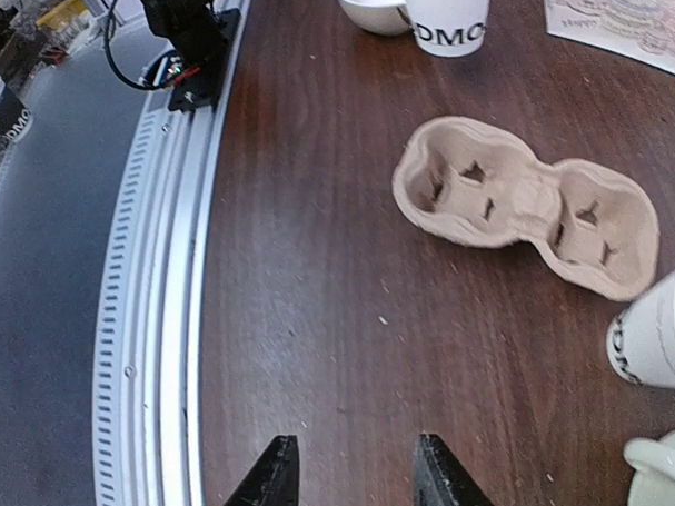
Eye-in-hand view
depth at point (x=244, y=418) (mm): 274
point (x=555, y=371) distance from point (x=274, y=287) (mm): 234
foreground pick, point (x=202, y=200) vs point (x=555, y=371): point (x=555, y=371)
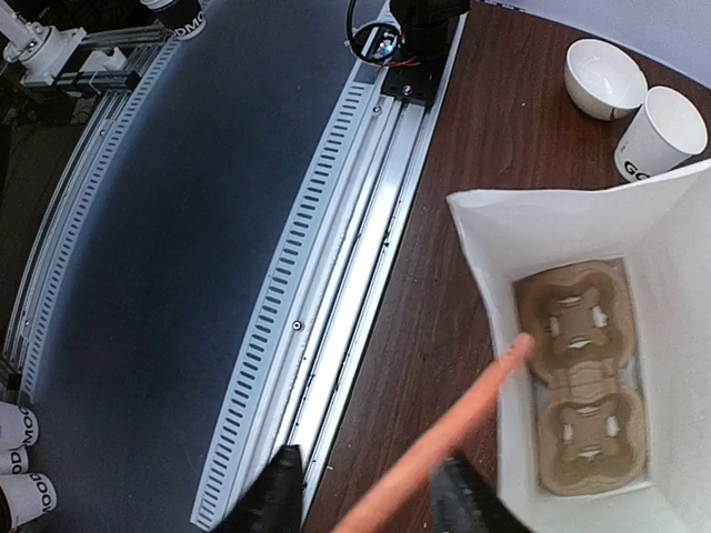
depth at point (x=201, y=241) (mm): 426
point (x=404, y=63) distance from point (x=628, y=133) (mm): 293
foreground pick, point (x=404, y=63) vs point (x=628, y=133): point (x=628, y=133)
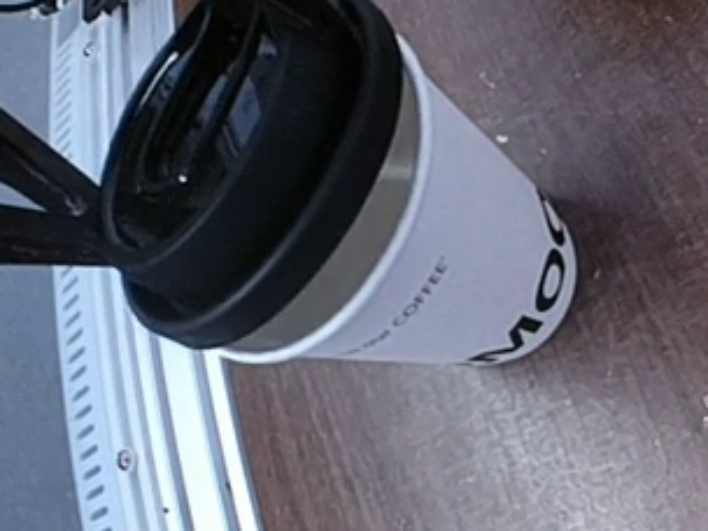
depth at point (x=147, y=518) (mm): 355
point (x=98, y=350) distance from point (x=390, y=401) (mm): 194
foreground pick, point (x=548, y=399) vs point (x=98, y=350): point (x=548, y=399)
